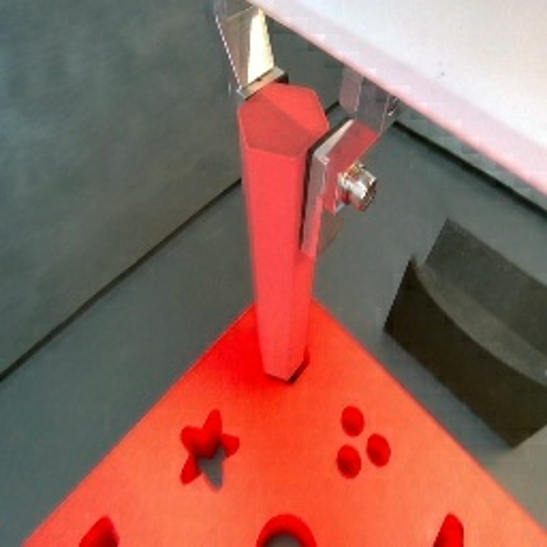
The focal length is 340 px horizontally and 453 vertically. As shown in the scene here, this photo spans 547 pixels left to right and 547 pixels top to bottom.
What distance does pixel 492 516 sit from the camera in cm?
19.2

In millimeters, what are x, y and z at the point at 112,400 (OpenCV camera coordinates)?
(-128, 78, 275)

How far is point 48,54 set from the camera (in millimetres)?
295

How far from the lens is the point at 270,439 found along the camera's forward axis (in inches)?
8.38

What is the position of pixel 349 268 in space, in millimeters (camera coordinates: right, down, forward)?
(84, -6, 343)

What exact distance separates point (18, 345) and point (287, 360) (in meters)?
0.240

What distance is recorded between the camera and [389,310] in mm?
293

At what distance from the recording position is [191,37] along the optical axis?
1.195 feet

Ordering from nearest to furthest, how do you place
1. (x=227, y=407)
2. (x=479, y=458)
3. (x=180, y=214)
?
(x=227, y=407) < (x=479, y=458) < (x=180, y=214)

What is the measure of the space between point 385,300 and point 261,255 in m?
0.200

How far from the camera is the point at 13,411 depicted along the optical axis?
0.271 m

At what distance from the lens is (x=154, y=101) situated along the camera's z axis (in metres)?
0.344

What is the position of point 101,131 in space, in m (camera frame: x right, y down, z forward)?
(-0.159, -0.104, 0.318)

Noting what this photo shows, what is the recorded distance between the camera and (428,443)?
8.31 inches

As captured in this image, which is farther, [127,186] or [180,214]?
[180,214]

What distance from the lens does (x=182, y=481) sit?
20.3cm

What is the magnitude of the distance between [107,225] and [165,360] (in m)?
0.116

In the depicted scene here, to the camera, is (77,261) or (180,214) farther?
(180,214)

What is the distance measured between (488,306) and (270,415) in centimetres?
22.8

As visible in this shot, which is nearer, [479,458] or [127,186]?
[479,458]

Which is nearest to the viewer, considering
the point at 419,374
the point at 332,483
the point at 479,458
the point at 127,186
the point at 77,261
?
the point at 332,483

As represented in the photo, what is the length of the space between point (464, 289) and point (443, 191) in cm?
11.9

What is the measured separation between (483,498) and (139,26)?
16.17 inches
